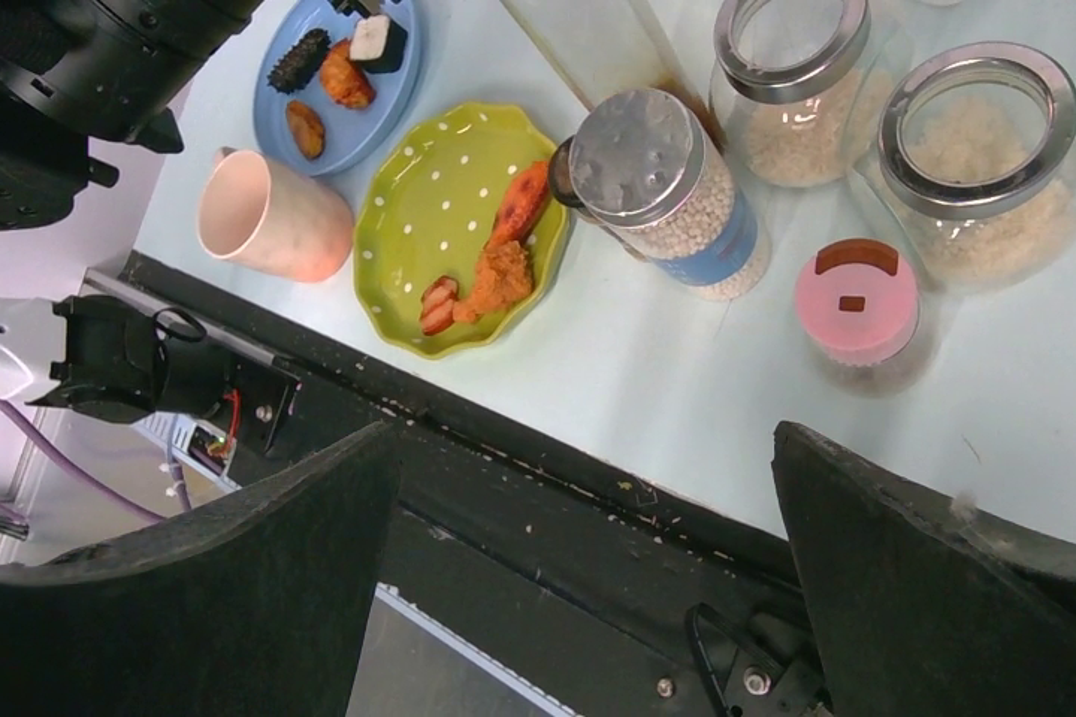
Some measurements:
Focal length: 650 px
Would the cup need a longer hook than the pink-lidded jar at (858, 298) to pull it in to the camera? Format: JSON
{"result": "yes"}

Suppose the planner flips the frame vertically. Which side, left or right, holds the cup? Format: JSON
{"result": "left"}

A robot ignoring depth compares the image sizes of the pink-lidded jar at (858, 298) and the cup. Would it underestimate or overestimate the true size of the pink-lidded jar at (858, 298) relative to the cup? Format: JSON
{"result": "overestimate"}

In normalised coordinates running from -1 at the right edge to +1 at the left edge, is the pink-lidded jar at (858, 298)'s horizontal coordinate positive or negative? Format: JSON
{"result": "negative"}

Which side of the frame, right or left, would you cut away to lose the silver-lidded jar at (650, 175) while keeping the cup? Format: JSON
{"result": "right"}

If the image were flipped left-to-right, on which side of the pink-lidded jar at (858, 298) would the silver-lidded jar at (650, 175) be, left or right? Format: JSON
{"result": "right"}

